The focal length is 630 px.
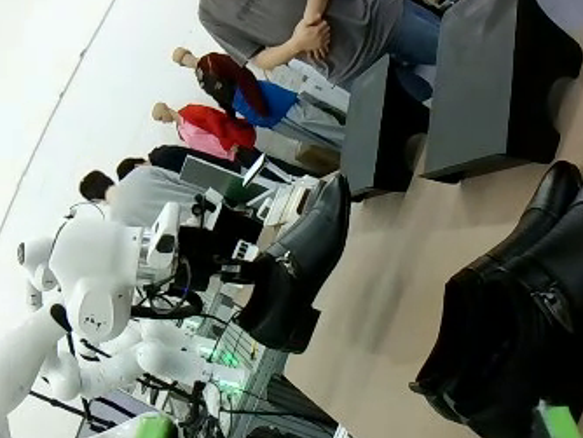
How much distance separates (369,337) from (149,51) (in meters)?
3.30

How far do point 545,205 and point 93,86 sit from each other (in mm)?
3616

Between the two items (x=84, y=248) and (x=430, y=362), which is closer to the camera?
(x=430, y=362)

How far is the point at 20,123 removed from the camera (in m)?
3.66

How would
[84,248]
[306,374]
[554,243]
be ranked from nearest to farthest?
[554,243], [84,248], [306,374]

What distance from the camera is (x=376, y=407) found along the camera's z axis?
80.5 centimetres

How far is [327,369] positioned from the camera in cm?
104.9

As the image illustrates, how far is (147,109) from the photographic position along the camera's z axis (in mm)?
3857

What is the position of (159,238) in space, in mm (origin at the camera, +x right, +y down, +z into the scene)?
(-183, 25, 862)

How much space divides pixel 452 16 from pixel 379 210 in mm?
420

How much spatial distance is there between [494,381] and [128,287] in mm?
582

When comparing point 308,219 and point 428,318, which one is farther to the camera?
point 308,219

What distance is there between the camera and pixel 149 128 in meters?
3.87

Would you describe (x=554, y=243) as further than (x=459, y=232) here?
No

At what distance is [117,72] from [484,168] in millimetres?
3424

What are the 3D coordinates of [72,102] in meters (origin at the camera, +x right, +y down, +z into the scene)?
(-1.364, -0.733, 3.736)

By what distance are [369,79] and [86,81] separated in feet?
9.73

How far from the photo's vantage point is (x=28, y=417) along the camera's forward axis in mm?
3397

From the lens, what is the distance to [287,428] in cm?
229.5

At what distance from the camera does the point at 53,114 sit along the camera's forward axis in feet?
12.14

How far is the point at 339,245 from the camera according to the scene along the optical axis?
91.6 cm

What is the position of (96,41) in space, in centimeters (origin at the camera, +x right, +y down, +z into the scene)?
(-122.4, -111.9, 374.2)

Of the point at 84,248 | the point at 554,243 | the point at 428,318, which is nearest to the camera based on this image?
the point at 554,243
